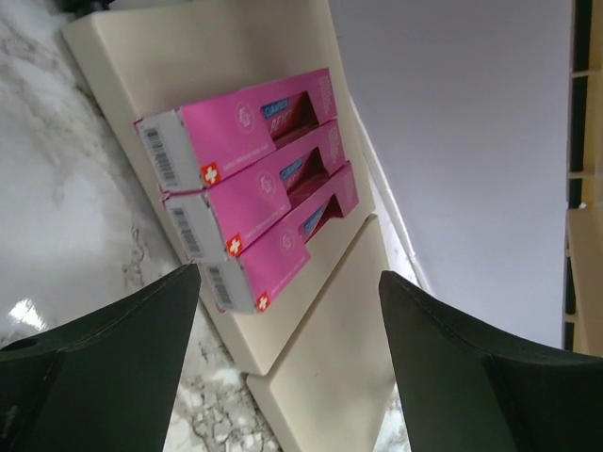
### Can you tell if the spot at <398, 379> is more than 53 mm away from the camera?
yes

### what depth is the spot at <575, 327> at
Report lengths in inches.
14.7

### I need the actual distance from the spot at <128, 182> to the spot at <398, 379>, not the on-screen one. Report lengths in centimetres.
16.9

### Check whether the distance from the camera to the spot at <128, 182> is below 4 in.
no

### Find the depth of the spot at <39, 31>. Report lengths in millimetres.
164

